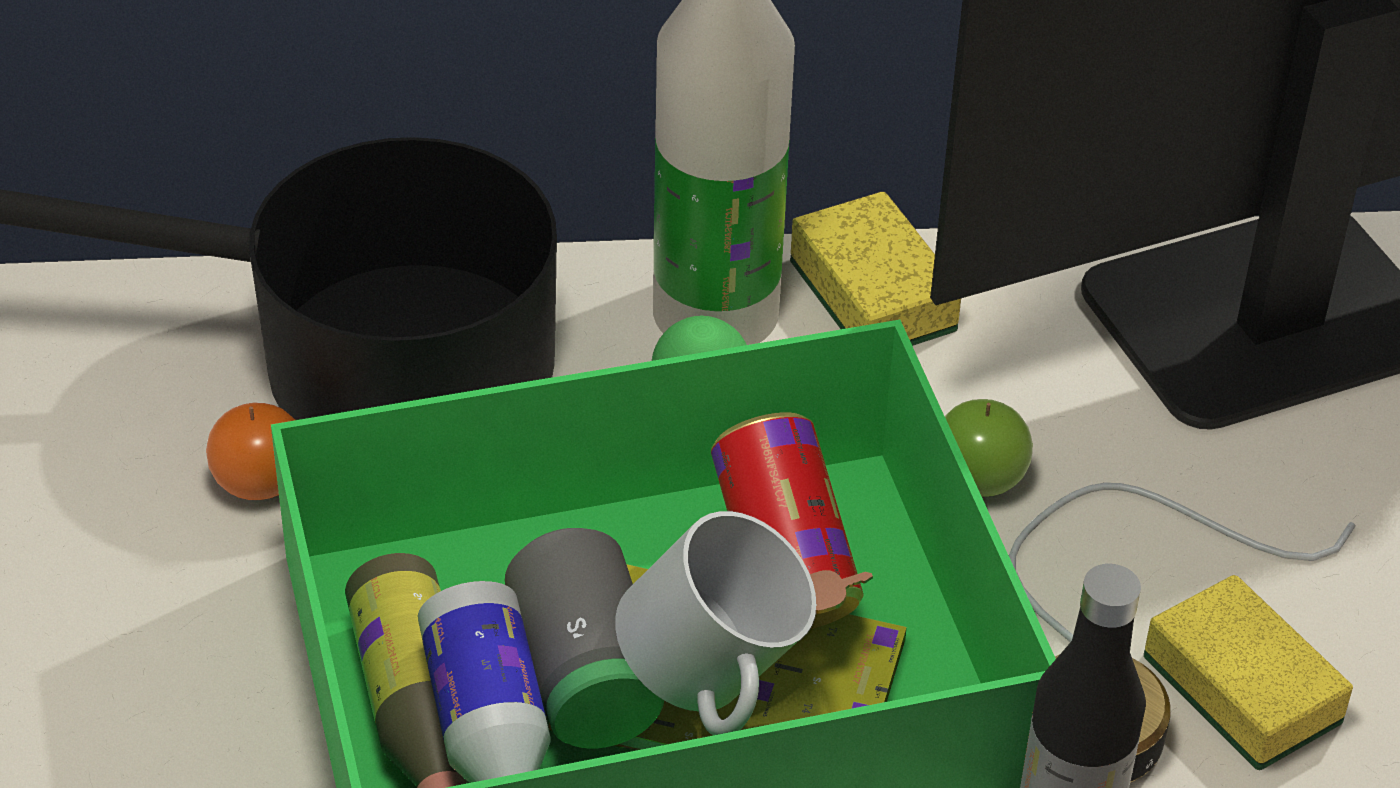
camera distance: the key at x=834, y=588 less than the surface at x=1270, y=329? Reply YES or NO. YES.
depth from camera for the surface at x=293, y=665 1.75 metres.
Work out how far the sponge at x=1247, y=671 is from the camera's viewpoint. 1.71 metres.
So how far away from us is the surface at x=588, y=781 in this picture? 1.55 metres.
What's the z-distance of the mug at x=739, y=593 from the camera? 1.69 metres.
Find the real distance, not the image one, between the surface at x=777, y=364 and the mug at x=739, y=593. 0.18 metres.
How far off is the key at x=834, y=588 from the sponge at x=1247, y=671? 0.26 metres.
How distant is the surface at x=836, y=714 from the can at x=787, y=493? 0.19 metres.
